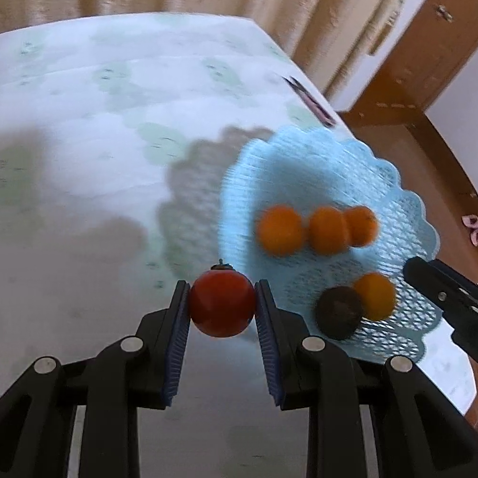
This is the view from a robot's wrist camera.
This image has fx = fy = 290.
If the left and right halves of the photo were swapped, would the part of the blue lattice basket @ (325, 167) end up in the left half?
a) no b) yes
b
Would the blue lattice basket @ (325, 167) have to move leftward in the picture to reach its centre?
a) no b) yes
b
